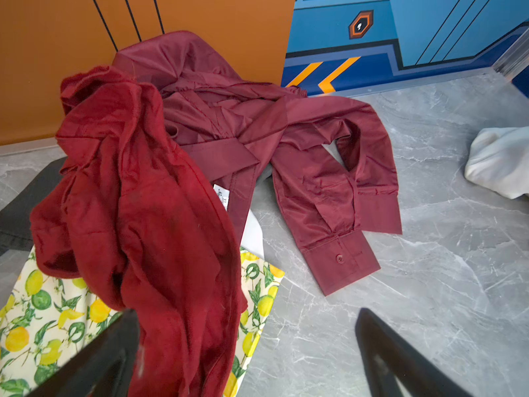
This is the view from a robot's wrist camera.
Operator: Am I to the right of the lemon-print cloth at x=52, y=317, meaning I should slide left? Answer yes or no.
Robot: Yes
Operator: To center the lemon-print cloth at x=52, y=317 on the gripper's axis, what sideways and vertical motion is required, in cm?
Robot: Left by 21.4 cm, down by 13.4 cm
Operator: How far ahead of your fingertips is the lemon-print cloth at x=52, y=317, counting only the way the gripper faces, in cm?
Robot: 10.2 cm
